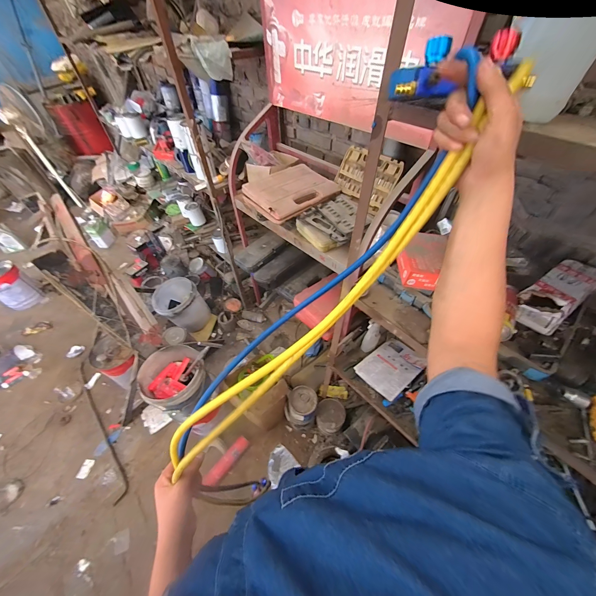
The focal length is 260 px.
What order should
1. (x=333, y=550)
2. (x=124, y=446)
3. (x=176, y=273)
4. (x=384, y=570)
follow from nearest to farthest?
(x=384, y=570) → (x=333, y=550) → (x=124, y=446) → (x=176, y=273)

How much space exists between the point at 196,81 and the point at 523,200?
1.88 meters

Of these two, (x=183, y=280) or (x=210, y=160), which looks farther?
(x=183, y=280)

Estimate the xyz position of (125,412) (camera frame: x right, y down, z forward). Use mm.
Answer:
(-1000, 664, 1502)

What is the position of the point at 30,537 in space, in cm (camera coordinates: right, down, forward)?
(-123.3, 110.3, 119.2)

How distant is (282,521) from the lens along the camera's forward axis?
25.4cm

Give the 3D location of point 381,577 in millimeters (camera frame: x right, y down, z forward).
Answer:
(54, 182, 169)

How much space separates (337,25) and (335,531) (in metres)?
1.18

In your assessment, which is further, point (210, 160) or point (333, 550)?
point (210, 160)

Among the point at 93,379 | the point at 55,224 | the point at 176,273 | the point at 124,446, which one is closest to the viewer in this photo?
the point at 55,224

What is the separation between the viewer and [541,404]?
603 millimetres

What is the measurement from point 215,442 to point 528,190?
5.600 ft

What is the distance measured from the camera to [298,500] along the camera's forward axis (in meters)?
0.26

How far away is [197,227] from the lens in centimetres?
192.8

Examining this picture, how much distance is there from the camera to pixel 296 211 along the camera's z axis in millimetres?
941

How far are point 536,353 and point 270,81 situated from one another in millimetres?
1333

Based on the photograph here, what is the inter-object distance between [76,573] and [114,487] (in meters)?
0.30

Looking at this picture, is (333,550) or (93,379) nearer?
(333,550)

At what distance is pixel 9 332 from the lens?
1989mm

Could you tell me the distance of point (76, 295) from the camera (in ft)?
3.31

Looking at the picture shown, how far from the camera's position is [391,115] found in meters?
0.46

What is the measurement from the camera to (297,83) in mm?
1009

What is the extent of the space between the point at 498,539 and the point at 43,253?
124.8 cm
